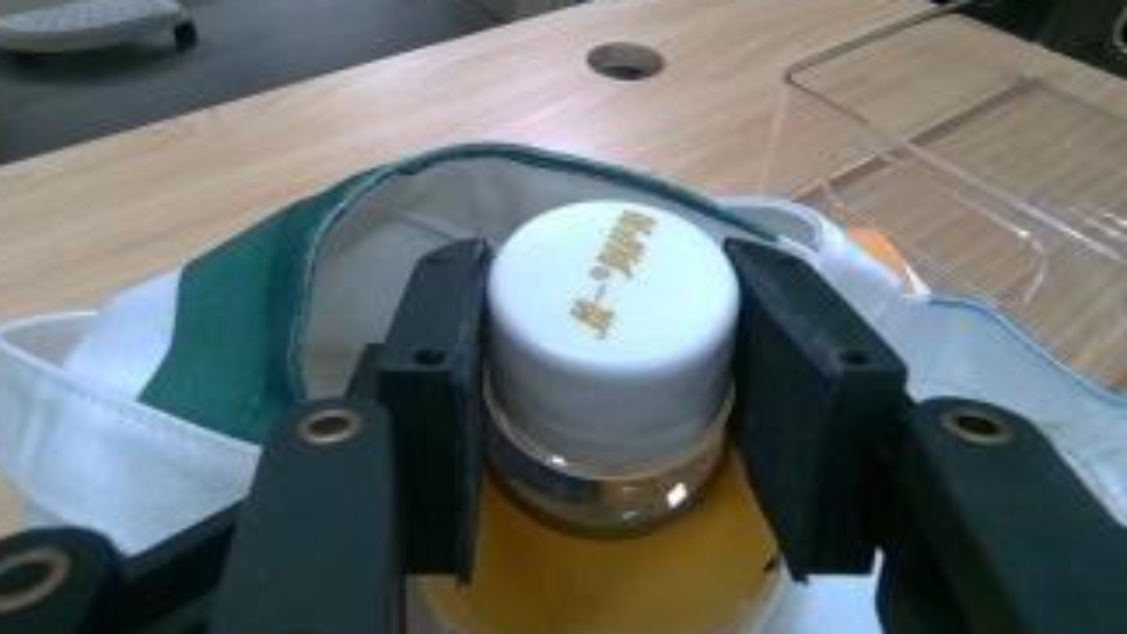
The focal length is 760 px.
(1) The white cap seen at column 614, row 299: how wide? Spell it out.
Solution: three centimetres
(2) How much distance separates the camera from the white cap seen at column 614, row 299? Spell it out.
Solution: eight centimetres
